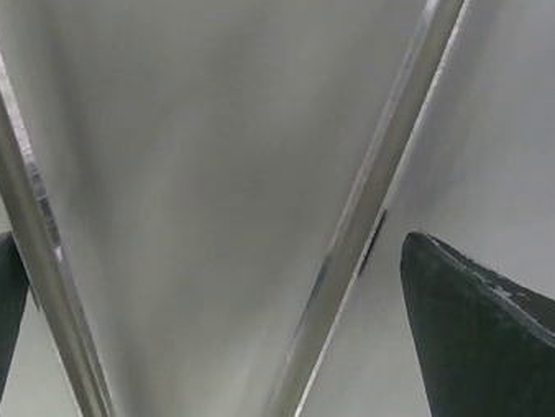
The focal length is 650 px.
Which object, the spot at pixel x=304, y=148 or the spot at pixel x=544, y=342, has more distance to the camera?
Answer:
The spot at pixel x=304, y=148
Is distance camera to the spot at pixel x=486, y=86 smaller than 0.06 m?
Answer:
Nope
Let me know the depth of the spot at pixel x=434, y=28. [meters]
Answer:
0.144 m
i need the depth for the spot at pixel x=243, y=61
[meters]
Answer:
0.144 m
